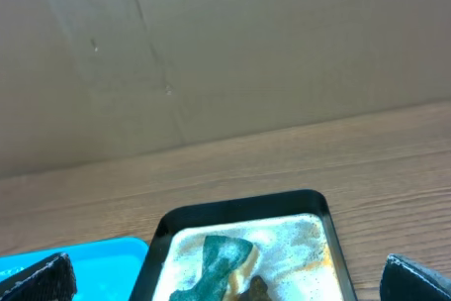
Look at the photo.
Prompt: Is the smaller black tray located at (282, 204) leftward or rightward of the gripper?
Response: Right

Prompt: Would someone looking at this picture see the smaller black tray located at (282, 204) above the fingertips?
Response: Yes

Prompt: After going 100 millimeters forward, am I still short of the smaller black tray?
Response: Yes

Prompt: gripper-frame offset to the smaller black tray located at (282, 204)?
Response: 63 millimeters to the right, 134 millimeters down, 238 millimeters forward

